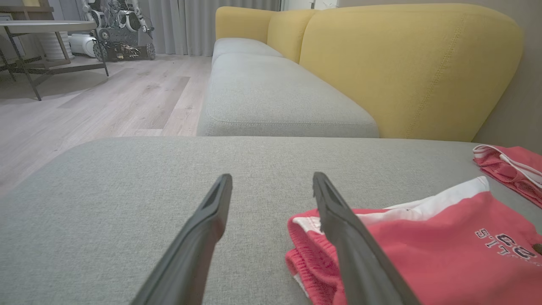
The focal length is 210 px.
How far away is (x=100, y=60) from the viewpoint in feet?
7.735

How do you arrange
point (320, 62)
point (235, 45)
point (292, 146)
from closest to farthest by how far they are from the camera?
1. point (292, 146)
2. point (320, 62)
3. point (235, 45)

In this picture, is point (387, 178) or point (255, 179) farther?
point (387, 178)

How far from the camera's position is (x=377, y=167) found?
0.331 metres

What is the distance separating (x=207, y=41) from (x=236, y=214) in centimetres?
364.5

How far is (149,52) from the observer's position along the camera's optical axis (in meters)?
2.652

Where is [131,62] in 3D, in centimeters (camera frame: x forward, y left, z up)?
(247.5, 170.4, 121.6)

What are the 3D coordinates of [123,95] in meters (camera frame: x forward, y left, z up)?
(1.529, 1.109, 0.495)

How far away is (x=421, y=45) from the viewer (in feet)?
1.821

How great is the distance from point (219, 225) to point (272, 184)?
199 mm

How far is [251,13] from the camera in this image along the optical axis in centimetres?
237.2

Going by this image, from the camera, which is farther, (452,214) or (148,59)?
(148,59)

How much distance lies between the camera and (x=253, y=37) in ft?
8.101

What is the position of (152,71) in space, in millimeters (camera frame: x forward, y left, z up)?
(2206, 1286, 978)

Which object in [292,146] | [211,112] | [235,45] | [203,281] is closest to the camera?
[203,281]

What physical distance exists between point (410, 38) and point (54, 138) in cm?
155.0

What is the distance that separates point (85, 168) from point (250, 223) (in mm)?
259

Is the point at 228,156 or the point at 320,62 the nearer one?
the point at 228,156

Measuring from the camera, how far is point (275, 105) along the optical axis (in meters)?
0.611

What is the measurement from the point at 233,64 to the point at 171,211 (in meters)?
0.978

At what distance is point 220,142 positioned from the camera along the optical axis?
0.387m

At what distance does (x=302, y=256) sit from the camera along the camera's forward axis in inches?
6.93

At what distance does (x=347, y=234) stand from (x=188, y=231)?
0.181 feet
